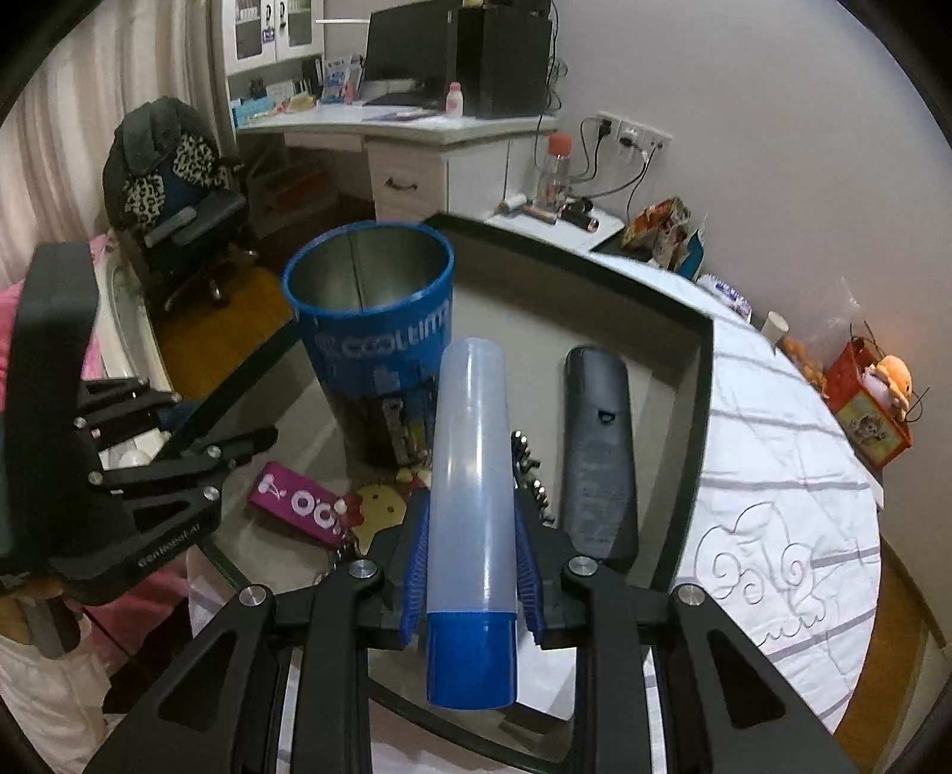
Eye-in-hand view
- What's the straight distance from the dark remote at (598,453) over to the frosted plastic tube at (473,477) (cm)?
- 10.2 cm
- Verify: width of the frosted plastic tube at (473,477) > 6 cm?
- No
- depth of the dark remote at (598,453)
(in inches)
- 7.4 in
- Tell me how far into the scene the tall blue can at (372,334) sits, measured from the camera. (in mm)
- 109 mm
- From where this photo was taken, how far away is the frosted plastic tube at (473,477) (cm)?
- 11.2 cm
